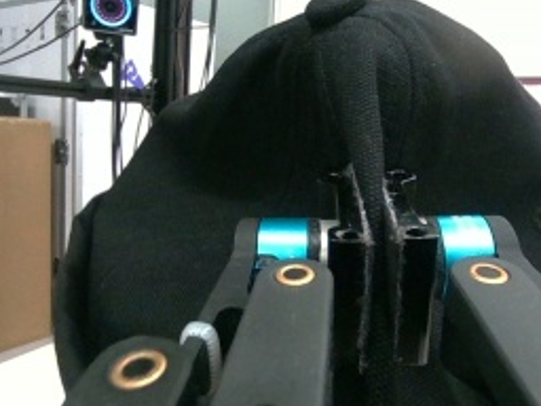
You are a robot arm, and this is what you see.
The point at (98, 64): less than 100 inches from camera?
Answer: yes
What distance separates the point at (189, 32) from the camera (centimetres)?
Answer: Looks like 134.8 centimetres.
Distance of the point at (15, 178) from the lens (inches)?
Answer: 70.3 inches, roughly.
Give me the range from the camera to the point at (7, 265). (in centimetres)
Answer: I'd estimate 182.0 centimetres.
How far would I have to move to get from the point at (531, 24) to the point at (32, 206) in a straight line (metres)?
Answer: My estimate is 2.775 metres.
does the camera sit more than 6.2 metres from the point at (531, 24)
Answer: no
